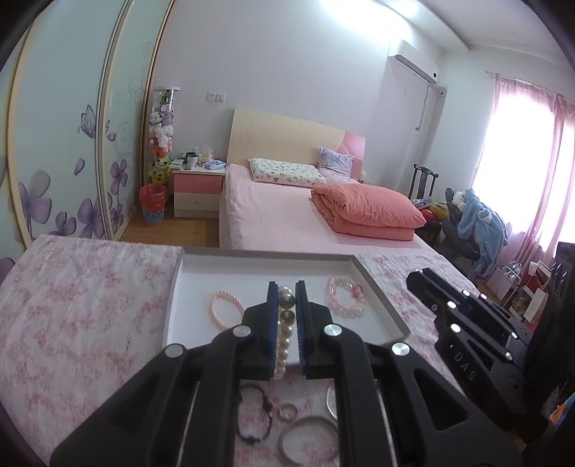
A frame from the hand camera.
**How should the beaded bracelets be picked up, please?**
Grip them gently and lift slowly so the beads don't snag or the strand break.

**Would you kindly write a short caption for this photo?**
A black robot gripper reaches over a patterned table holding a tray and several bracelets, with a bed in the background.

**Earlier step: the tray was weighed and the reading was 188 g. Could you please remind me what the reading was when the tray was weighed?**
The reading was 188 g.

**Need the farther of the spot at 267,158 and the shallow grey-rimmed tray near 266,255 from the camera.**
the spot at 267,158

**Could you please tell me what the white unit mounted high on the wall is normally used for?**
Cooling the room's air

